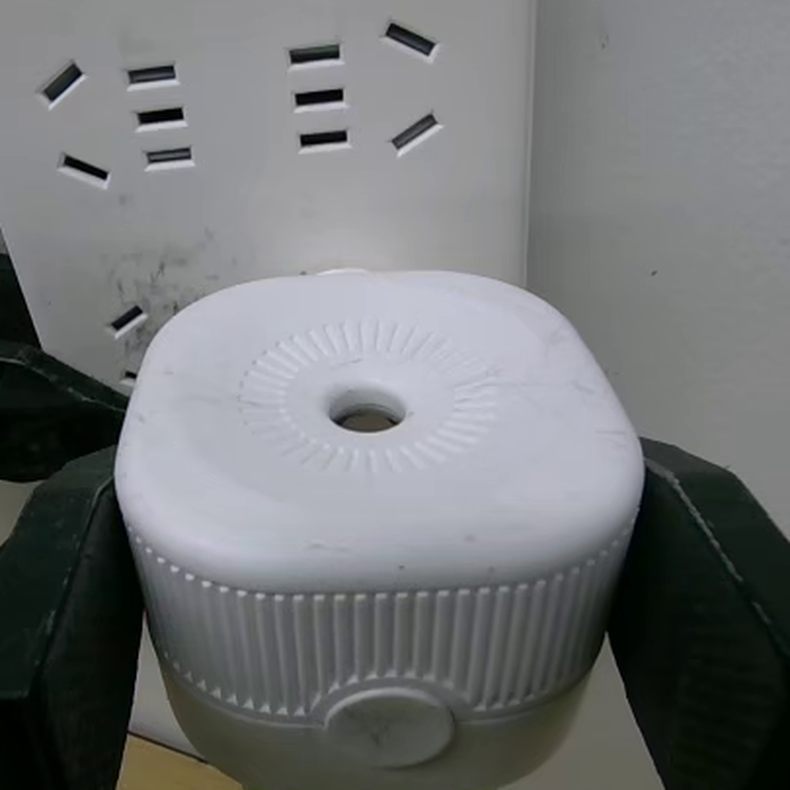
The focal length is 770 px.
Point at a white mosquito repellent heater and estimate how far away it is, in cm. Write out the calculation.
Position in the image: (379, 471)
Edges: (131, 536), (629, 536)
Size in the image = 629 − 131 = 498 px
Physical size ≈ 4.8 cm
Distance from the camera = focal length × physical size / size in the image = 770 × 4.8 / 498 = 7.4 cm
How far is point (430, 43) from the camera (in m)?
0.103
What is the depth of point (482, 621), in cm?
7.0
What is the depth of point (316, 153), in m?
0.111
